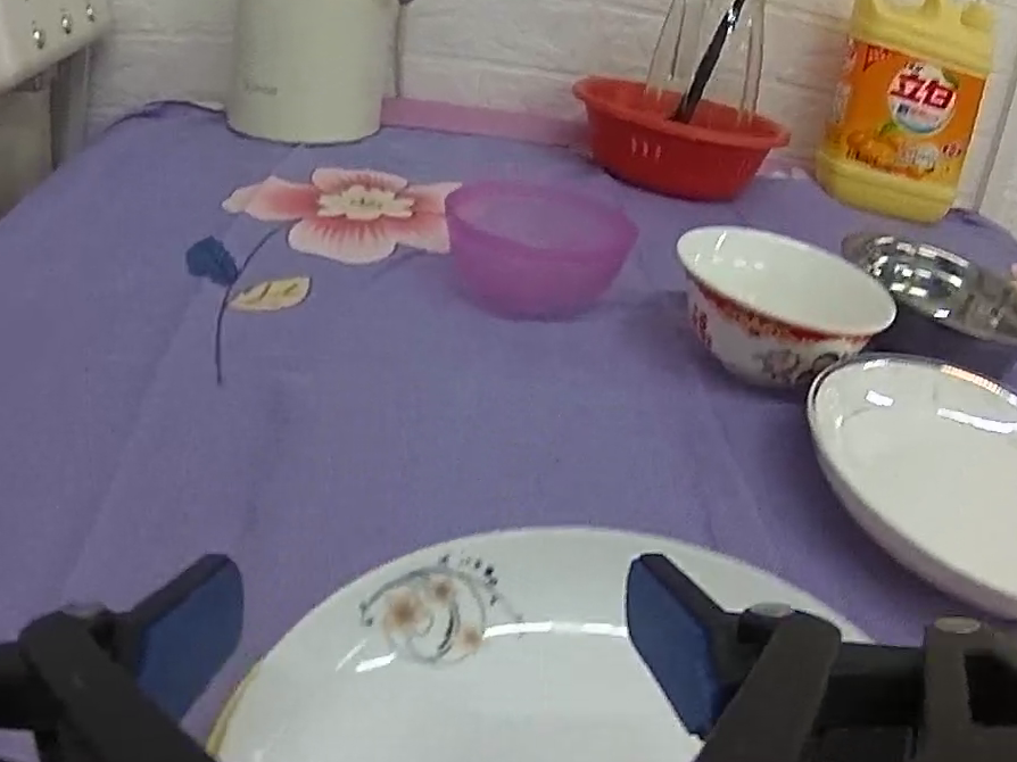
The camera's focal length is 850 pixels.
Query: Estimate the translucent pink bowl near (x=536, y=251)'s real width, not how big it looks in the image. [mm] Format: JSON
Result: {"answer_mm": 87}
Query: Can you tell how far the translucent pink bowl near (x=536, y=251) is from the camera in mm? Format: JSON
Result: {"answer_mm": 391}
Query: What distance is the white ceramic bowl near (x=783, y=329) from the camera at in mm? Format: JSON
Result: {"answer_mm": 351}
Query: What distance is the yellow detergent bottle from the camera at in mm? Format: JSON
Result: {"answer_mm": 657}
